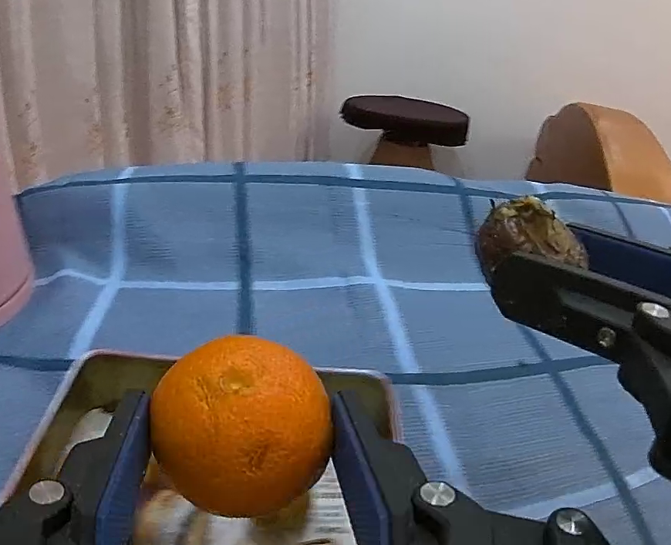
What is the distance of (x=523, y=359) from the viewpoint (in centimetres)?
31.2

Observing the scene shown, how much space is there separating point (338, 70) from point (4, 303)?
2.53 m

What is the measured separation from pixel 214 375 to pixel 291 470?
28mm

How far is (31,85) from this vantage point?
87.4cm

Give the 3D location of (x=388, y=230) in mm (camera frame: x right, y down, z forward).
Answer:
(46, -36, 409)

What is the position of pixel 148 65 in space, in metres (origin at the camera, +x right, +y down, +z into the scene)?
(-0.520, -0.614, 1.211)

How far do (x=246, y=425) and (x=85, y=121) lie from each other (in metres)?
1.22

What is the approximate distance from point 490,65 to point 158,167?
2398mm

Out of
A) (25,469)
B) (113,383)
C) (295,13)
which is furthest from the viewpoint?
(295,13)

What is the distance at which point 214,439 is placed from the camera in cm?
9.5

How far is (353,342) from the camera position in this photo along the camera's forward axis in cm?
31.2

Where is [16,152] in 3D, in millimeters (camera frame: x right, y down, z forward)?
(-715, -286, 881)

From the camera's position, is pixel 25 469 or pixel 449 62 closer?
pixel 25 469

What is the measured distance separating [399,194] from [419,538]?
14.68 inches

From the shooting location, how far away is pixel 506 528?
7.4cm

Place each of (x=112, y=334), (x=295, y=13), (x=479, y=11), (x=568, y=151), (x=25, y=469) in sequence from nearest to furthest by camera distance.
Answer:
1. (x=25, y=469)
2. (x=112, y=334)
3. (x=568, y=151)
4. (x=295, y=13)
5. (x=479, y=11)

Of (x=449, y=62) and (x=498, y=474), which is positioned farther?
(x=449, y=62)

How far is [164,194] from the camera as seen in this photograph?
1.247 ft

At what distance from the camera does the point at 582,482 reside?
8.74 inches

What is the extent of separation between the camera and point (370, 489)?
0.08m

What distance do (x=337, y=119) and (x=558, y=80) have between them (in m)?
1.28

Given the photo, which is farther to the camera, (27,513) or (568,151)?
(568,151)

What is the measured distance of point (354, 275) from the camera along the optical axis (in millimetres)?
376
